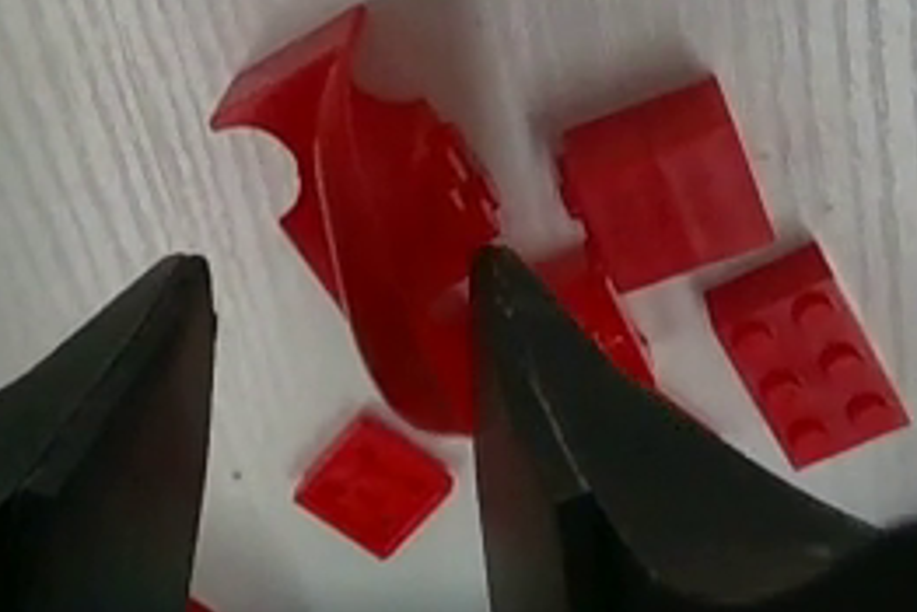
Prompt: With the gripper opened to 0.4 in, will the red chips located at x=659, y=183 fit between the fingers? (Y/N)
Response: N

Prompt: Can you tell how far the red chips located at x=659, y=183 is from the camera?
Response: about 0.157 m

